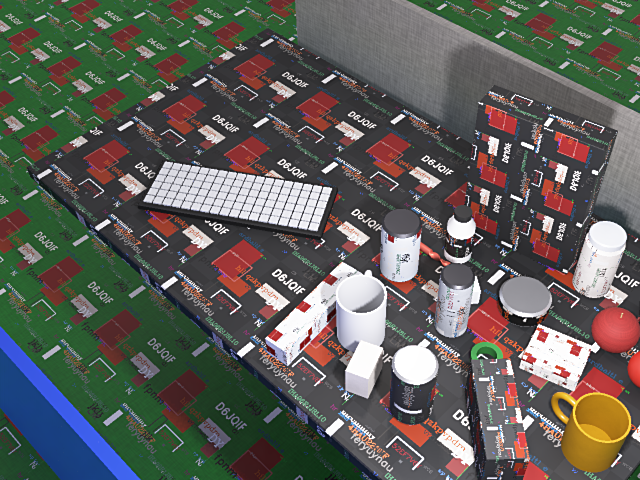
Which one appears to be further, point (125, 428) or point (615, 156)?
point (125, 428)

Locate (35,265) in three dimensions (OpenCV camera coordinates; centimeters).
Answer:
(-79.4, 7.1, 226.9)

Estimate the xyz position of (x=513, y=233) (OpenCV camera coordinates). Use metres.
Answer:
(0.337, -0.011, 1.416)

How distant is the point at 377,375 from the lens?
1.27 m

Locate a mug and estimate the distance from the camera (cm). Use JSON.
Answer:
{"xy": [598, 424], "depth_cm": 119.9}

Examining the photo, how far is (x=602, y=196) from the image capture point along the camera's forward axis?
160.0cm

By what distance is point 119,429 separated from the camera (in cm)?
191.9

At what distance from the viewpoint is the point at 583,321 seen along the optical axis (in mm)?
1338

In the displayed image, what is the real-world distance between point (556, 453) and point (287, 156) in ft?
2.53

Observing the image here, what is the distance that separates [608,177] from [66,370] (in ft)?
4.45

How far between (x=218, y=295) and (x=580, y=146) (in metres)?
0.64

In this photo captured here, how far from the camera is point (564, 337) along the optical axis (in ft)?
4.21

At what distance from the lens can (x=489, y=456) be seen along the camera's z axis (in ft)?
3.56

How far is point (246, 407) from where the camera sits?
1.95 metres

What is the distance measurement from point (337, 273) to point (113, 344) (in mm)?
929

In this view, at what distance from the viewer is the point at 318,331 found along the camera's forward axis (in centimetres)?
133.4

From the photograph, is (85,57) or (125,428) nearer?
(125,428)
